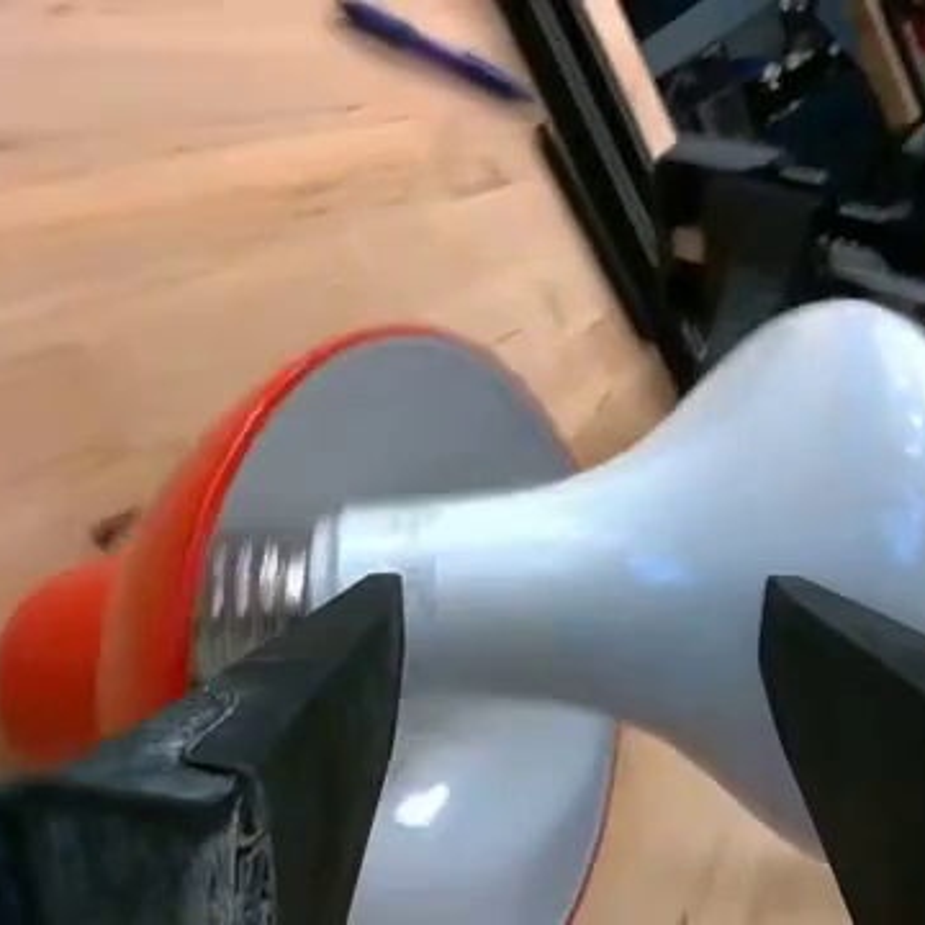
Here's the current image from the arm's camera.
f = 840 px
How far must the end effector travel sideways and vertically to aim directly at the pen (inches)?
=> Left by 1.4 in, then up by 4.2 in
